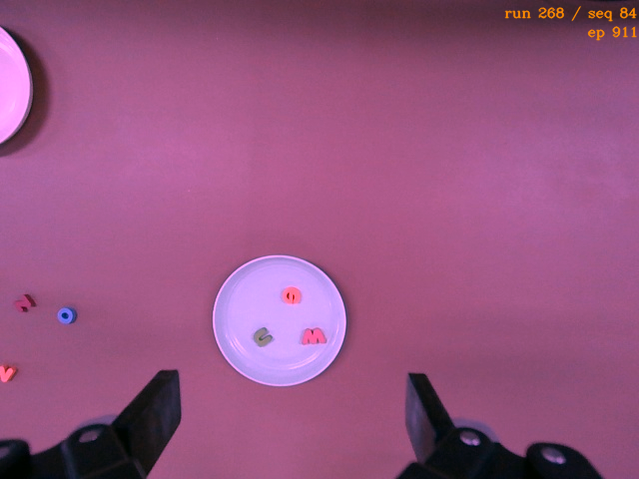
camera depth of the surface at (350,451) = 606 millimeters
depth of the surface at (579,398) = 586 millimeters
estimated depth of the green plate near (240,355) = 591 millimeters
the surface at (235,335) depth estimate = 593 millimeters
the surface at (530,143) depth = 563 millimeters
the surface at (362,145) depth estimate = 572 millimeters
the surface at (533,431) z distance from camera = 592 millimeters
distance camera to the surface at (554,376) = 585 millimeters
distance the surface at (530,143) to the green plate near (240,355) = 537 millimeters
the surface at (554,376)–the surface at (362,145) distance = 455 millimeters
